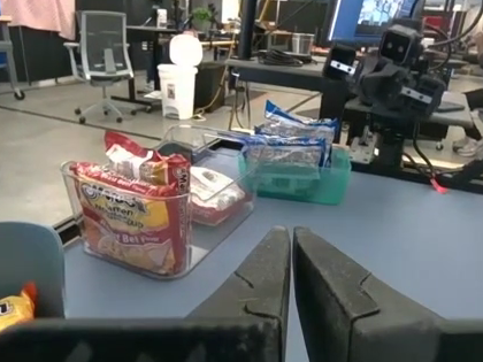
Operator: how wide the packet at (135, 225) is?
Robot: Somewhere near 12.1 centimetres.
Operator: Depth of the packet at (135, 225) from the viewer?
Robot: 38.7 centimetres.
